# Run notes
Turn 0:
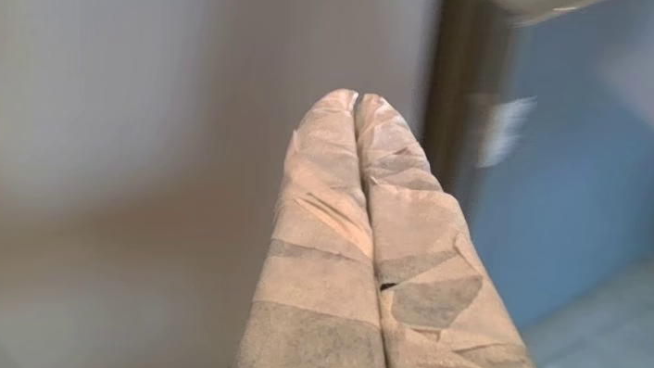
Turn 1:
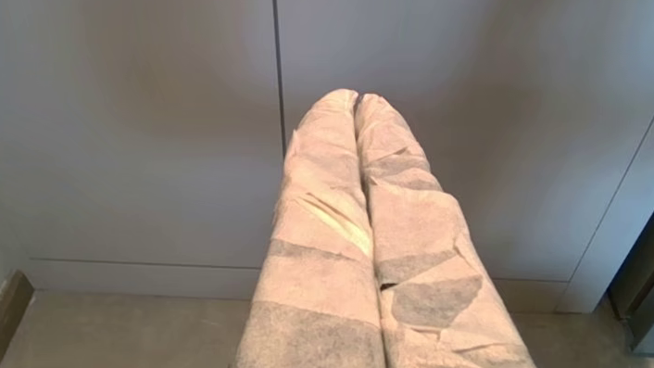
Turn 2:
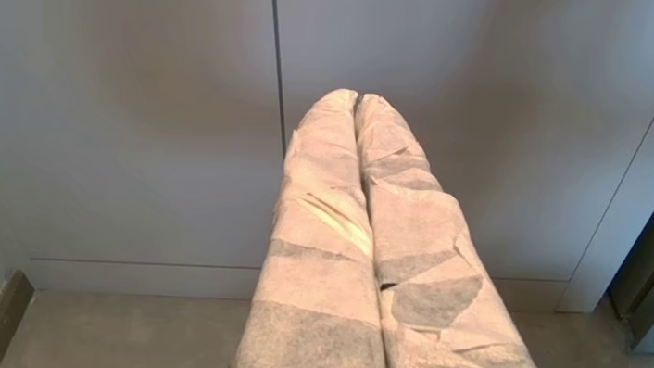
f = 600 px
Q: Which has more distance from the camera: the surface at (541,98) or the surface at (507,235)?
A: the surface at (507,235)
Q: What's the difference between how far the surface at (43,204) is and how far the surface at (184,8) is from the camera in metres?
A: 0.278 m
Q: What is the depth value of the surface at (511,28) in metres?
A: 0.664 m
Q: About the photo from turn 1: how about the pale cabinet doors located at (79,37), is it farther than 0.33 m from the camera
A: yes
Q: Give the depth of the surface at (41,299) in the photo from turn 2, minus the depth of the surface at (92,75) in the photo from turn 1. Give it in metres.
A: 0.411 m
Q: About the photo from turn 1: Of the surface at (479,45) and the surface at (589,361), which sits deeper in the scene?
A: the surface at (589,361)
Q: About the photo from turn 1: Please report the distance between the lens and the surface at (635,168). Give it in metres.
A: 0.826 m
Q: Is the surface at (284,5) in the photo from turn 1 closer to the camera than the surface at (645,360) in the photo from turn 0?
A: yes
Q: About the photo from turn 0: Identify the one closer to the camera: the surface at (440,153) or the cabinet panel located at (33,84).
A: the cabinet panel located at (33,84)
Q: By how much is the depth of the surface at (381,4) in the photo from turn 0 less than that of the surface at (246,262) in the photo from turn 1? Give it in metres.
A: 0.494 m
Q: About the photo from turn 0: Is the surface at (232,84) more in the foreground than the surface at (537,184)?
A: yes
